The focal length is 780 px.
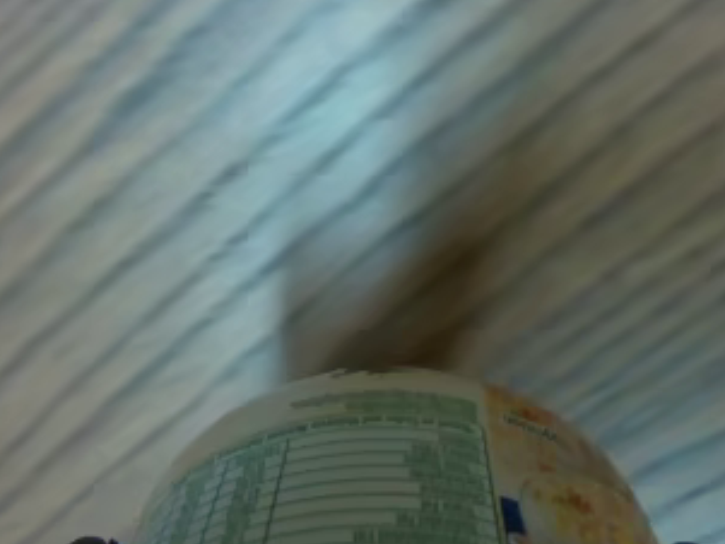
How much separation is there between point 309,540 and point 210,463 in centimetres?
2.1

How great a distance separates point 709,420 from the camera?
149 mm

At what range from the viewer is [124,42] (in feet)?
0.496

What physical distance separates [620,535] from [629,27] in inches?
3.78

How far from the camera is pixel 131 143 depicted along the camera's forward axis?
15.4 centimetres

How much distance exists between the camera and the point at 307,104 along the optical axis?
14.9 centimetres

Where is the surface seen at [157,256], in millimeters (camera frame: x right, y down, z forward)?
(-41, -3, 157)

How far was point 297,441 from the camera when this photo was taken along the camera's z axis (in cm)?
8.4

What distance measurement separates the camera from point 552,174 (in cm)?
14.5

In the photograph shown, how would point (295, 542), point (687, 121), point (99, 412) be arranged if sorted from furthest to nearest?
point (99, 412) → point (687, 121) → point (295, 542)

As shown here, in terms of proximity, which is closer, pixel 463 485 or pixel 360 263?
pixel 463 485

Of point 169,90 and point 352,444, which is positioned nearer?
point 352,444

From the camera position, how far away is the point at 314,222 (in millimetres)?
152

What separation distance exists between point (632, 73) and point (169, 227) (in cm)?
9.2

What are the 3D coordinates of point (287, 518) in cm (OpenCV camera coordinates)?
(-0.7, 2.3, 7.4)

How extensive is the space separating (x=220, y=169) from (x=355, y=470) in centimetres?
8.9

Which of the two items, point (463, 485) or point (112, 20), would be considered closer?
point (463, 485)

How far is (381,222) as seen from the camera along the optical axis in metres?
0.151

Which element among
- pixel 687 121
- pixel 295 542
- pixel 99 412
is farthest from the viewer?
pixel 99 412

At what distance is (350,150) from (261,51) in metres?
0.025

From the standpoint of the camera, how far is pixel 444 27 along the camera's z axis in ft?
0.471

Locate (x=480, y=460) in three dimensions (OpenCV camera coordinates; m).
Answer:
(0.012, 0.019, 0.079)
